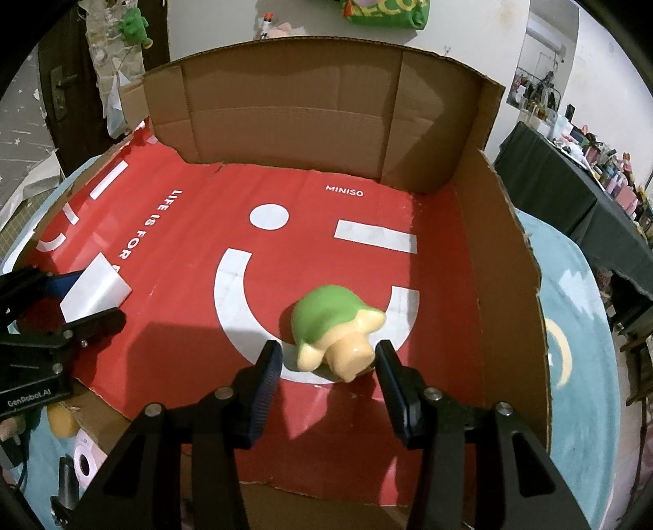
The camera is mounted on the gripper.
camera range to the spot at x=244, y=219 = 192 millimetres
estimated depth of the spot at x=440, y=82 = 132 millimetres
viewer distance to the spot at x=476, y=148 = 148 millimetres
